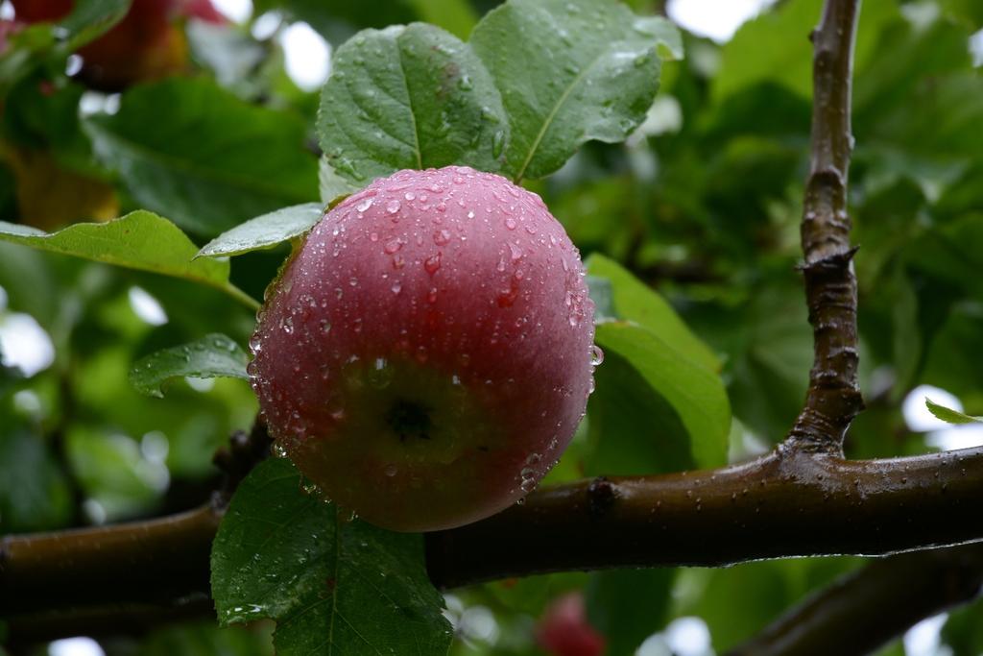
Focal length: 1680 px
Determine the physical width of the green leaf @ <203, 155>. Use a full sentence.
A grasp on the green leaf @ <203, 155> requires a jaw opening of about 45 millimetres.
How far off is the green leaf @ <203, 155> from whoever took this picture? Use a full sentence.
The camera is separated from the green leaf @ <203, 155> by 532 millimetres.
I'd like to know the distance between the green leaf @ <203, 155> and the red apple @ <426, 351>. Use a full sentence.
The green leaf @ <203, 155> and the red apple @ <426, 351> are 229 millimetres apart.
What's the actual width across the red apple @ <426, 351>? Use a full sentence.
A gripper closing on the red apple @ <426, 351> needs an opening of about 72 millimetres.
